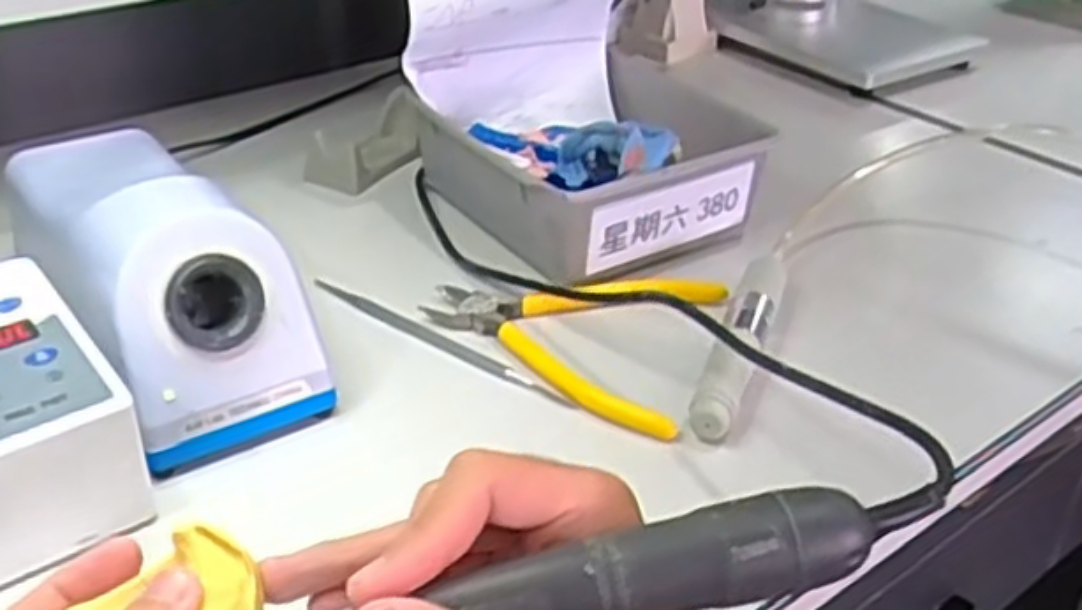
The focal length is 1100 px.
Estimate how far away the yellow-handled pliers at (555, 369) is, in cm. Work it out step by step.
Edge pixels: (420, 308), (726, 288)
Real size parallel to the image plane ≈ 15.2 cm
Size in the image = √((726 - 420)² + (308 - 288)²) = 307 px
Distance from the camera = focal length × real size / size in the image = 1100 × 15.2 / 307 = 54.5 cm
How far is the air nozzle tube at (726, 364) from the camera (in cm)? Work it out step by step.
Edge pixels: (773, 253), (701, 441)
Real size parallel to the image plane ≈ 9.8 cm
Size in the image = √((773 - 701)² + (441 - 253)²) = 201 px
Distance from the camera = focal length × real size / size in the image = 1100 × 9.8 / 201 = 53.6 cm
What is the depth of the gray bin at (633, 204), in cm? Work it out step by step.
Edge pixels: (452, 204), (769, 124)
Real size parallel to the image plane ≈ 19.2 cm
Size in the image = √((769 - 452)² + (204 - 124)²) = 327 px
Distance from the camera = focal length × real size / size in the image = 1100 × 19.2 / 327 = 64.6 cm
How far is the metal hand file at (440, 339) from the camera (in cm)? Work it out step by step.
Edge pixels: (313, 280), (574, 405)
Real size parallel to the image plane ≈ 14.1 cm
Size in the image = √((574 - 313)² + (405 - 280)²) = 289 px
Distance from the camera = focal length × real size / size in the image = 1100 × 14.1 / 289 = 53.7 cm
